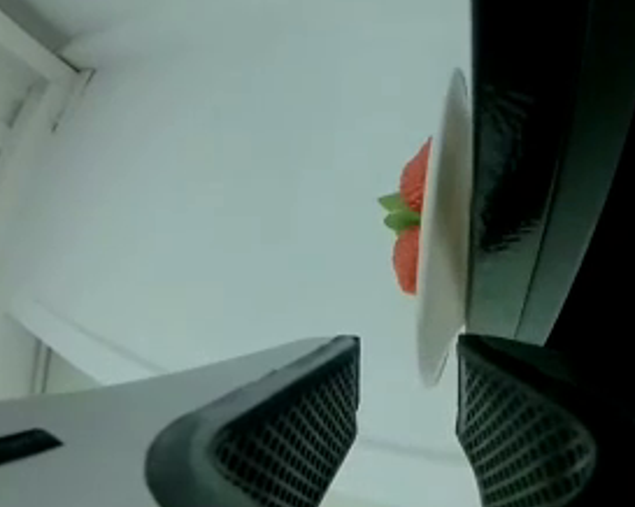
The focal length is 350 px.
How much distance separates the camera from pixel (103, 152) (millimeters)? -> 1172mm
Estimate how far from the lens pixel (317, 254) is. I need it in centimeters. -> 71.2cm
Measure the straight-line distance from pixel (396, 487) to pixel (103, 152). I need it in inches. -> 50.7in
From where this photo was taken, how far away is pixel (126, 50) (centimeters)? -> 124.2cm
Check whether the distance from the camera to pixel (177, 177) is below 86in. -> yes
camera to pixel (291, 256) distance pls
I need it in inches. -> 29.1in
